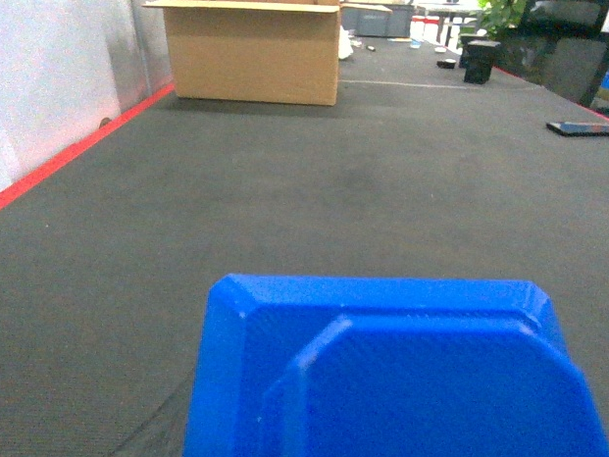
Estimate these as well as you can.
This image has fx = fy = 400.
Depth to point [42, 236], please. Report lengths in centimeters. About 52.8 cm.
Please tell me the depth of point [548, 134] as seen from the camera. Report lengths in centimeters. About 97.0 cm.
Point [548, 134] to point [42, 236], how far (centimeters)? About 107.7 cm.
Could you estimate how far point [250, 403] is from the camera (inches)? About 2.8 in.
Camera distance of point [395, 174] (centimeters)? About 72.9 cm.
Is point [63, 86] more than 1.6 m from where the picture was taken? No.
